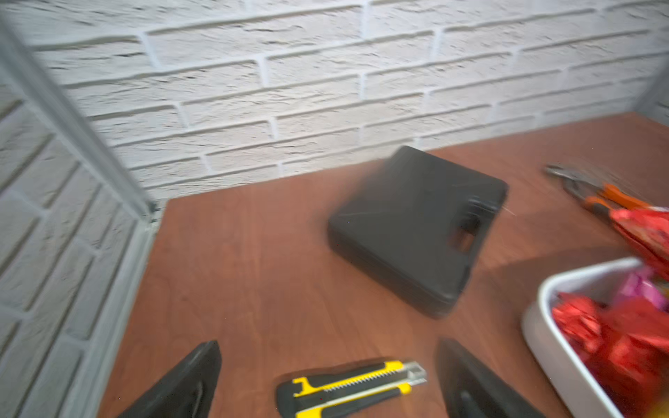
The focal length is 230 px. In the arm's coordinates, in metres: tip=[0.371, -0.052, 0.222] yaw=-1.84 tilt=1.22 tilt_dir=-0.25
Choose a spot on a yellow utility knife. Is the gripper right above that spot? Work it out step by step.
Yellow utility knife: at (321, 395)
Where the gripper would land: (344, 406)
Error right in the image ≈ -0.024 m
Error up in the image ≈ 0.009 m
Image right, in the arm's axes = (cos(yaw), sin(yaw)) = (cos(-1.84), sin(-1.84)) = (-0.266, -0.964)
Image up, in the arm's axes = (-sin(yaw), cos(yaw)) = (0.964, -0.266)
Move = error right * image right + error up * image up = -0.024 * (-0.266, -0.964) + 0.009 * (0.964, -0.266) = (0.015, 0.021) m
Target = tip + move = (0.371, -0.052) + (0.015, 0.021) = (0.386, -0.031) m
Distance to move = sqrt(0.015^2 + 0.021^2) = 0.026 m
Lined up (within 0.02 m)? 0.026 >= 0.02, so no
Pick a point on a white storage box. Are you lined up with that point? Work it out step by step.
White storage box: at (596, 280)
Where the gripper would land: (344, 406)
Error right in the image ≈ 0.292 m
Error up in the image ≈ 0.099 m
Image right, in the arm's axes = (cos(yaw), sin(yaw)) = (cos(-1.84), sin(-1.84)) = (-0.266, -0.964)
Image up, in the arm's axes = (-sin(yaw), cos(yaw)) = (0.964, -0.266)
Move = error right * image right + error up * image up = 0.292 * (-0.266, -0.964) + 0.099 * (0.964, -0.266) = (0.018, -0.308) m
Target = tip + move = (0.371, -0.052) + (0.018, -0.308) = (0.389, -0.360) m
Distance to move = sqrt(0.018^2 + (-0.308)^2) = 0.309 m
Lined up (within 0.02 m)? 0.309 >= 0.02, so no
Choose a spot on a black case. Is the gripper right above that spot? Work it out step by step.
Black case: at (409, 230)
Where the gripper would land: (344, 406)
Error right in the image ≈ 0.099 m
Error up in the image ≈ 0.172 m
Image right, in the arm's axes = (cos(yaw), sin(yaw)) = (cos(-1.84), sin(-1.84)) = (-0.266, -0.964)
Image up, in the arm's axes = (-sin(yaw), cos(yaw)) = (0.964, -0.266)
Move = error right * image right + error up * image up = 0.099 * (-0.266, -0.964) + 0.172 * (0.964, -0.266) = (0.139, -0.141) m
Target = tip + move = (0.371, -0.052) + (0.139, -0.141) = (0.510, -0.193) m
Distance to move = sqrt(0.139^2 + (-0.141)^2) = 0.198 m
Lined up (within 0.02 m)? 0.198 >= 0.02, so no
